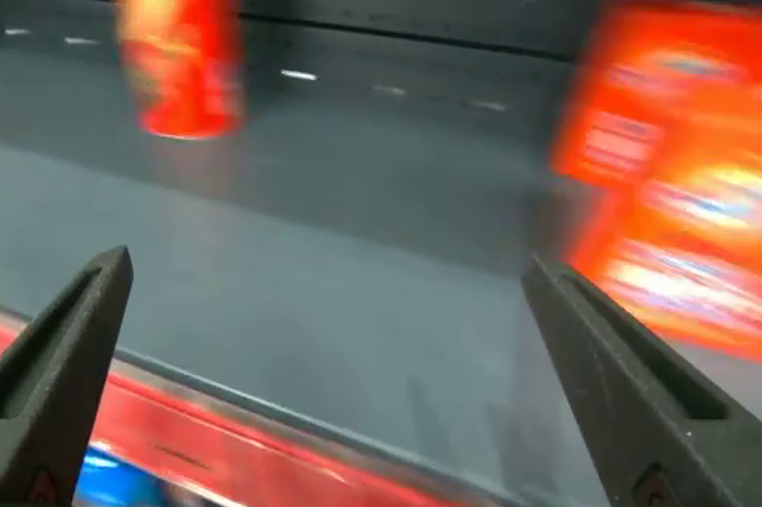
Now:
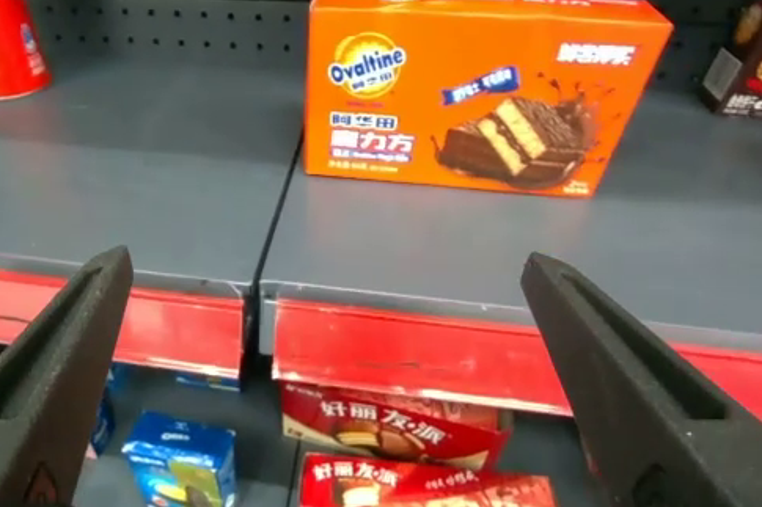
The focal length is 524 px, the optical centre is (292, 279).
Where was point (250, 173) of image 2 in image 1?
[480, 279]
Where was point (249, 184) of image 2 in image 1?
[480, 296]
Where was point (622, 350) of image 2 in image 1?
on the gripper
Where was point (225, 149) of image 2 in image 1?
[444, 239]
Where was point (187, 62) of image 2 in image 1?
[385, 109]
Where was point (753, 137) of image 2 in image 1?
out of view
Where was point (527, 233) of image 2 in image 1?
out of view
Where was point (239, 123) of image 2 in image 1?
[456, 202]
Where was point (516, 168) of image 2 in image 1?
out of view
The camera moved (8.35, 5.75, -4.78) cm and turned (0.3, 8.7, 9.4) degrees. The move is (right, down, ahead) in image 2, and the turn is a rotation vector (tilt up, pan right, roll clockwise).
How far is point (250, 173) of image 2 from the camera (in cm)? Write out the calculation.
Match in image 1: (480, 279)
Lens distortion: small
Without the rotation = (480, 279) rotated by (-0.3, -8.7, -9.4) degrees = (392, 259)
Shift in x = 392 - 250 = 142 px
Pixels from centre = 392 - 292 = 100 px
Depth = (focal length * move right - pixels from centre * move ahead) / shift = (524 * 8.35 - 100 * (-4.78)) / 142 = (4375.4 - (-478)) / 142 = 4853.4 / 142 = 34.2 cm
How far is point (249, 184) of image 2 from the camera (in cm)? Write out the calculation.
Match in image 1: (480, 296)
Lens distortion: small
Without the rotation = (480, 296) rotated by (-0.3, -8.7, -9.4) degrees = (395, 275)
Shift in x = 395 - 249 = 146 px
Pixels from centre = 395 - 292 = 103 px
Depth = (focal length * move right - pixels from centre * move ahead) / shift = (524 * 8.35 - 103 * (-4.78)) / 146 = (4375.4 - (-492.34)) / 146 = 4867.74 / 146 = 33.3 cm
